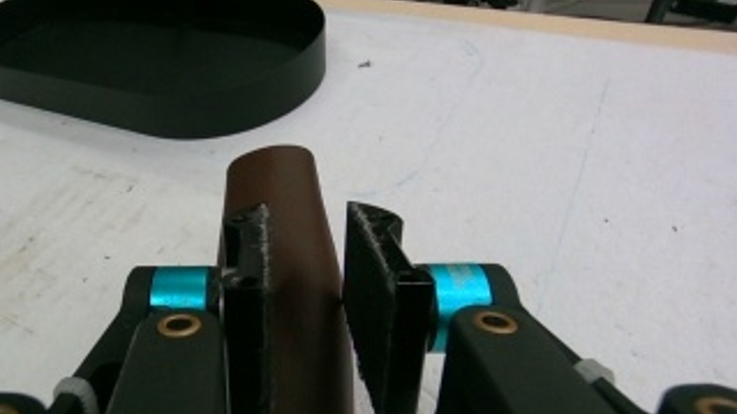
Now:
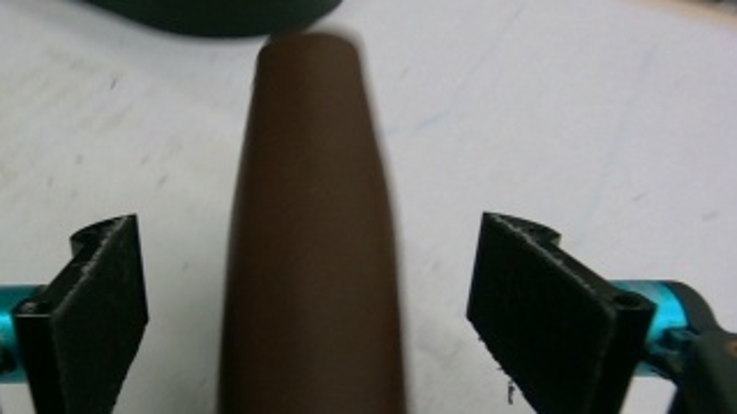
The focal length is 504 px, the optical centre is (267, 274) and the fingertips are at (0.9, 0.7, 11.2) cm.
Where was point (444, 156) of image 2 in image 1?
[423, 207]
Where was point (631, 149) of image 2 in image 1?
[596, 176]
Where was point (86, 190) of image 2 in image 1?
[114, 284]
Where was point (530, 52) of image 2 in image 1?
[493, 101]
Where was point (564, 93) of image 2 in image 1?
[528, 134]
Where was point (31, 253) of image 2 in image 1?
[73, 344]
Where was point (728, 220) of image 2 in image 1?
[695, 229]
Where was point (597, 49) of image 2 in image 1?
[554, 90]
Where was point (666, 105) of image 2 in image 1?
[625, 130]
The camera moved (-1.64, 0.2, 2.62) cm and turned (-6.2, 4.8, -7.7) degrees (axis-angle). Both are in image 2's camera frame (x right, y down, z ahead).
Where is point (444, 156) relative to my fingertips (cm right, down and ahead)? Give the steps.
In image 1: (423, 207)
Lens distortion: small
With the camera's turn undone = (423, 207) rotated by (6.2, -4.8, 7.7) degrees = (391, 172)
Disparity in x = 391 - 444 = -53 px
Pixels from centre = 391 - 267 = 124 px
Depth = (focal length × move right - pixels from centre × move ahead) / disparity = (504 × (-1.64) - 124 × 2.62) / (-53) = (-826.56 - 324.88) / (-53) = -1151.44 / (-53) = 21.7 cm
Right of the camera = (x - centre x) × depth / focal length = (444 - 267) × 21.7 / 504 = 7.6 cm
Down from the camera = (y - centre y) × depth / focal length = (156 - 274) × 21.7 / 504 = -5.1 cm
Offset = (right, down, depth) - fingertips = (7.6, -5.1, 21.7) - (0.9, 0.7, 11.2) = (6.7, -5.8, 10.5) cm
If I closed now, would that point be between the fingertips? no
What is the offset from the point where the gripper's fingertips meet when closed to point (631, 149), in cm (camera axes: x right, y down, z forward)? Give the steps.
In image 1: (596, 176)
Lens distortion: small
With the camera's turn undone = (596, 176) rotated by (6.2, -4.8, 7.7) degrees = (558, 166)
Disparity in x = 558 - 631 = -73 px
Pixels from centre = 558 - 267 = 291 px
Depth = (focal length × move right - pixels from centre × move ahead) / disparity = (504 × (-1.64) - 291 × 2.62) / (-73) = (-826.56 - 762.42) / (-73) = -1588.98 / (-73) = 21.8 cm
Right of the camera ≈ 16.0 cm
Down from the camera ≈ -5.5 cm
Offset = (right, down, depth) - fingertips = (16.0, -5.5, 21.8) - (0.9, 0.7, 11.2) = (15.1, -6.2, 10.6) cm
If I closed now, would that point be between the fingertips? no
